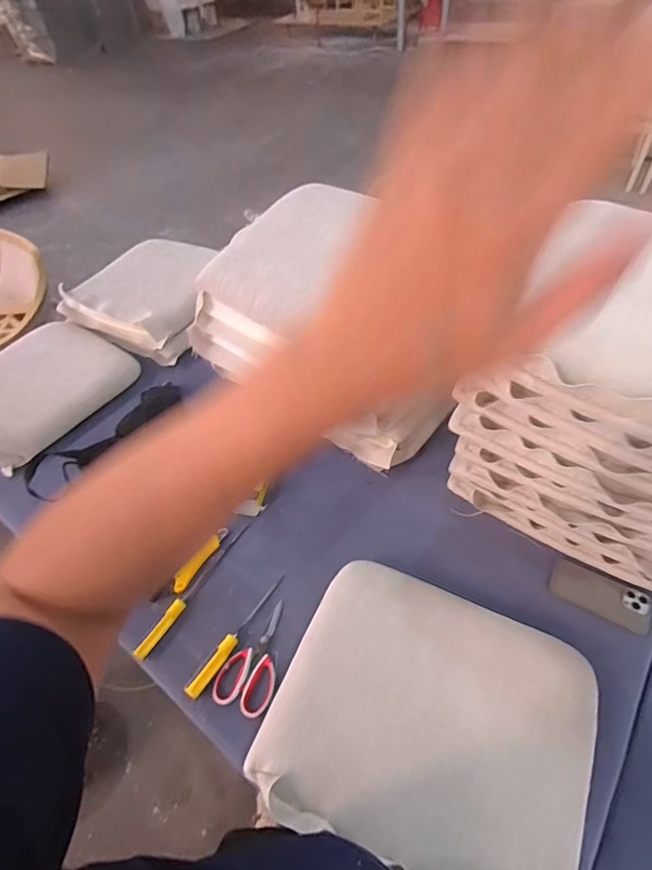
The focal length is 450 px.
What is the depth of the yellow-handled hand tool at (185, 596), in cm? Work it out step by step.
Opposite edges: (242, 526), (136, 661)
Actual span across the view: about 34.7 cm
Span in the image = sqrt((242 - 136)^2 + (661 - 526)^2) = 172 px
Distance = focal length * actual span / span in the image = 450 * 34.7 / 172 = 90.8 cm
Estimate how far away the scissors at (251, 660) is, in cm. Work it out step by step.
Opposite edges: (283, 602), (239, 704)
Actual span across the view: about 20.1 cm
Span in the image = sqrt((283 - 239)^2 + (704 - 602)^2) = 111 px
Distance = focal length * actual span / span in the image = 450 * 20.1 / 111 = 81.5 cm
